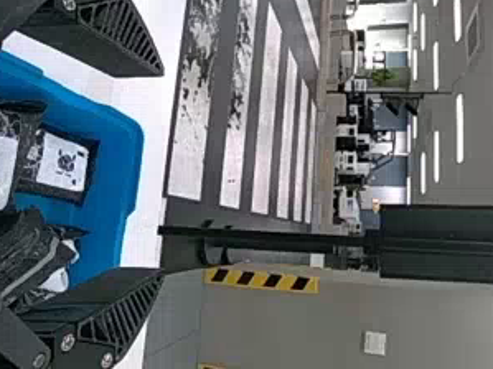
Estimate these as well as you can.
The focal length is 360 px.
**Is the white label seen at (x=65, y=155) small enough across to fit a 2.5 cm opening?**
no

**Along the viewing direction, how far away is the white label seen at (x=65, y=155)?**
around 41.1 cm

